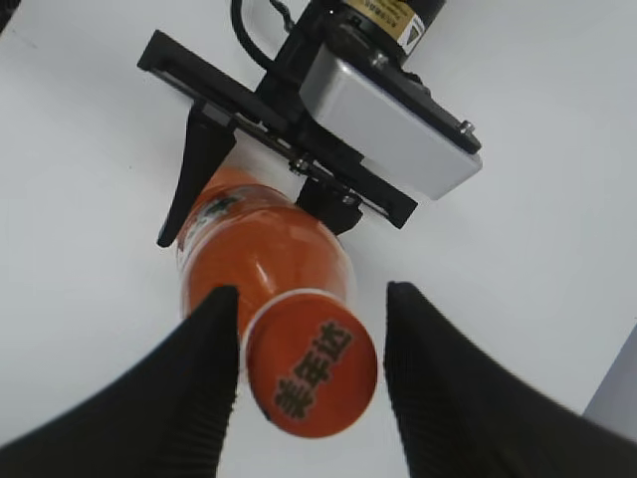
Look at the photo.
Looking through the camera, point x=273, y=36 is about 327 millimetres away.
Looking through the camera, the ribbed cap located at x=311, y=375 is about 104 millimetres away.
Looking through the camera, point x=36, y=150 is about 298 millimetres away.
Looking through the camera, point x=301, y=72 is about 218 millimetres away.
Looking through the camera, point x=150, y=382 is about 79 millimetres away.
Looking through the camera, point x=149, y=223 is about 323 millimetres away.
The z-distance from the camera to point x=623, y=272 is 449 millimetres.
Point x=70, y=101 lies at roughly 299 millimetres from the camera.
